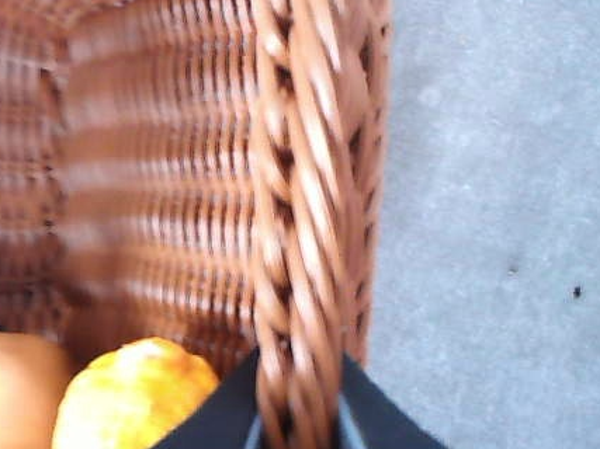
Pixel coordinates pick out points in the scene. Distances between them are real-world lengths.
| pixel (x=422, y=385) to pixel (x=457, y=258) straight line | 54 mm |
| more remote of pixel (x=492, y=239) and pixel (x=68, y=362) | pixel (x=492, y=239) |
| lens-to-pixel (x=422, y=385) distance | 260 mm |
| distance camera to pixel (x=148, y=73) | 201 mm |
